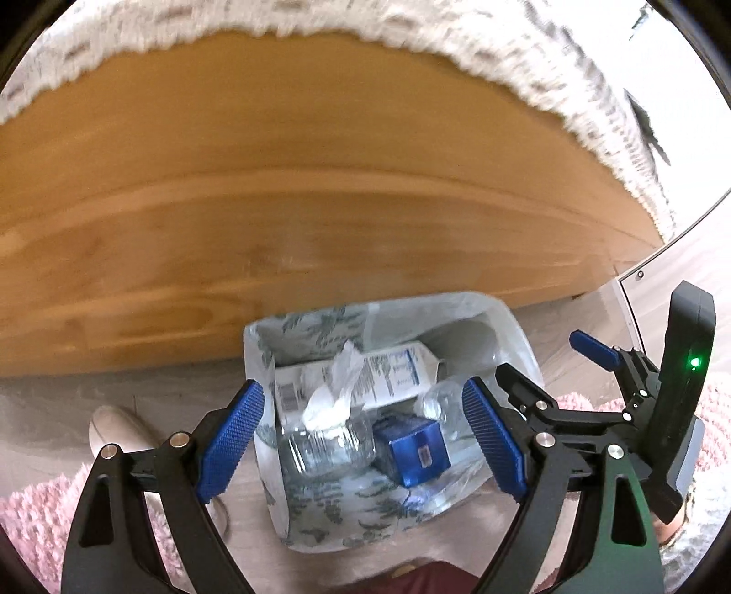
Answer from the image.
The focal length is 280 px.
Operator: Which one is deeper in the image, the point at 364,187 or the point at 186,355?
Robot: point at 186,355
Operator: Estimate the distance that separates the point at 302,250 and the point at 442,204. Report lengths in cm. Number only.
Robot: 7.7
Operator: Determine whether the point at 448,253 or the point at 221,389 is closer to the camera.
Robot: point at 448,253
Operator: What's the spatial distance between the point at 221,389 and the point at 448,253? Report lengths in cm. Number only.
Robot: 35.0
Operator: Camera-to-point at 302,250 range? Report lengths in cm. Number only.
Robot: 14.4
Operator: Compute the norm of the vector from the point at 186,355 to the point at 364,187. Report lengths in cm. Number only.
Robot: 25.7
